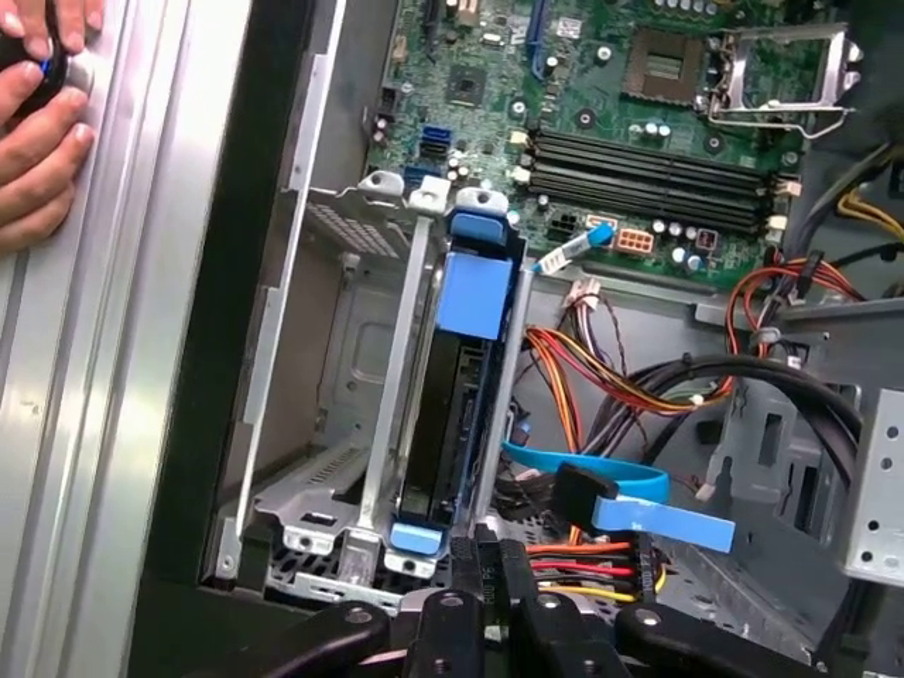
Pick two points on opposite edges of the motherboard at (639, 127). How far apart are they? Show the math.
Real span ≈ 24.2 cm
Edges: (383, 90), (801, 151)
Apparent span = √((801 - 383)² + (151 - 90)²) = 422 px
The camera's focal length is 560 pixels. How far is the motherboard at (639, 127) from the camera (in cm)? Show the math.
Distance from the camera = focal length × real span / apparent span = 560 × 24.2 / 422 = 32.1 cm
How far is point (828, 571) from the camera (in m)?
0.230
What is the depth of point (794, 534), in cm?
25.8
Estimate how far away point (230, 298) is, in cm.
17.3
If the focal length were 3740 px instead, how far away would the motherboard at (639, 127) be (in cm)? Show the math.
Distance from the camera = focal length × real span / apparent span = 3740 × 24.2 / 422 = 214.5 cm
